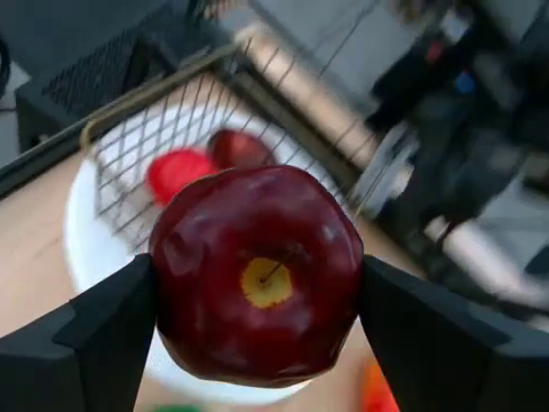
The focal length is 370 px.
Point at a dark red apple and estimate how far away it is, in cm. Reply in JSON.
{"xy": [259, 275], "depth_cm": 9.2}
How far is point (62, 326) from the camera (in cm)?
6.5
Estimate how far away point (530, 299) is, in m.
0.497
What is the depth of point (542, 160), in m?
0.237
